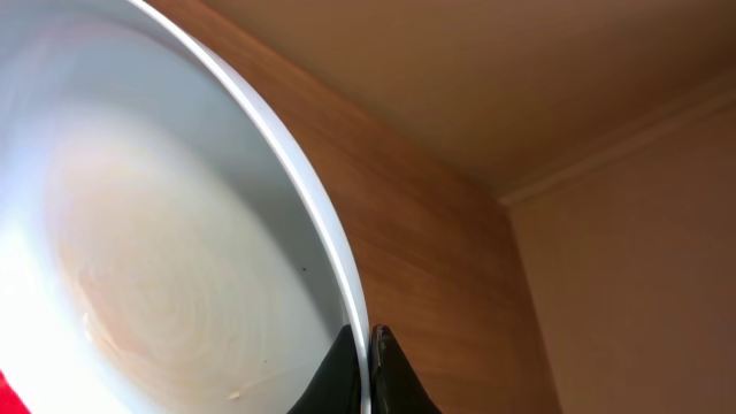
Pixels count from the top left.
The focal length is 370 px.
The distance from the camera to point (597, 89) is 591 mm.
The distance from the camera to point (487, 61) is 543 mm.
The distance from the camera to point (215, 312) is 140 mm.
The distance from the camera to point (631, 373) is 568 mm.
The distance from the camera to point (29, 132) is 140 mm.
